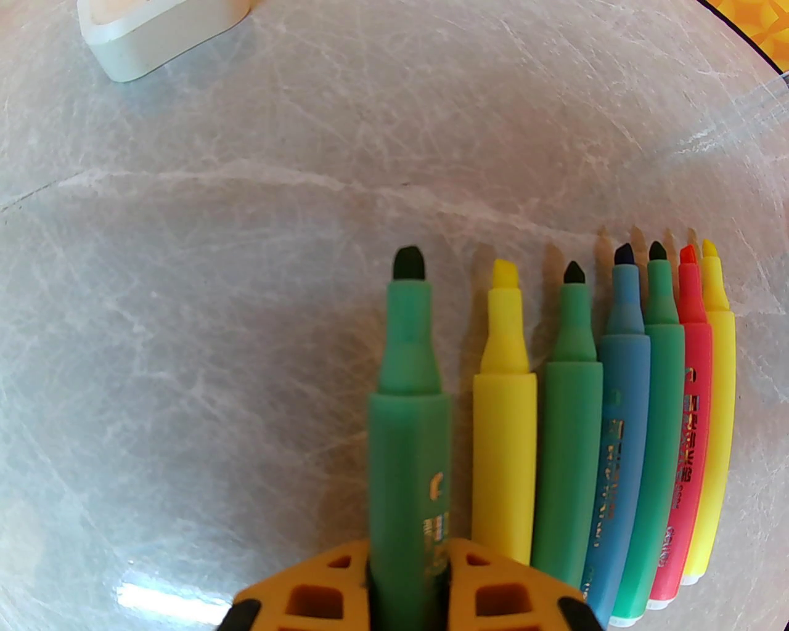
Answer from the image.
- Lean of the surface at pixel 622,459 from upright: 72°
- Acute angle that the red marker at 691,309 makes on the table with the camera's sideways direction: 88°
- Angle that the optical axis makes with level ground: 79°
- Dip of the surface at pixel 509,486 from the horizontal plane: 13°
